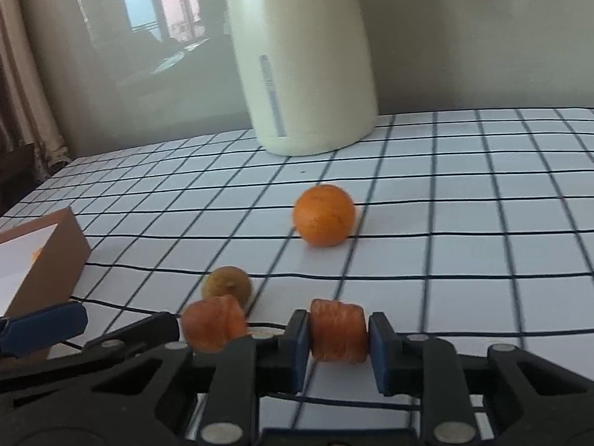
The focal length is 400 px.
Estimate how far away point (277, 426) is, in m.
0.147
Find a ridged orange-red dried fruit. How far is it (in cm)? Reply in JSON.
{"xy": [337, 330], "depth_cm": 13.1}
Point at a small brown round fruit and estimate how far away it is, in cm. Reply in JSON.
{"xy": [228, 283], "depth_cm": 19.8}
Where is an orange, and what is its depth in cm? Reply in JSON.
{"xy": [324, 216], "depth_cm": 23.3}
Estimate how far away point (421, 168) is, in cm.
31.6
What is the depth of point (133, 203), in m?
0.367
